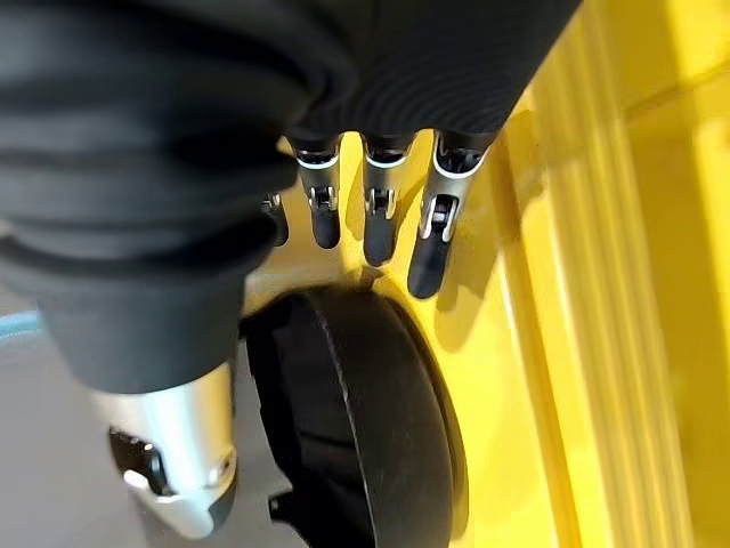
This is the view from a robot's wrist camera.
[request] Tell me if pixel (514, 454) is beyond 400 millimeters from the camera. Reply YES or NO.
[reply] NO
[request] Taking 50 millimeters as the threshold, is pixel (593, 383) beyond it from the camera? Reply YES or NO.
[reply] YES
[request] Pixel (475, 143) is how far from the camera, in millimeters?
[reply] The camera is 97 millimeters from pixel (475, 143).
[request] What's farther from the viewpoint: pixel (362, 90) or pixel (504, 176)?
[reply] The more distant is pixel (504, 176).
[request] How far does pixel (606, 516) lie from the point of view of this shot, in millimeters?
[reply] Estimated at 116 millimeters.
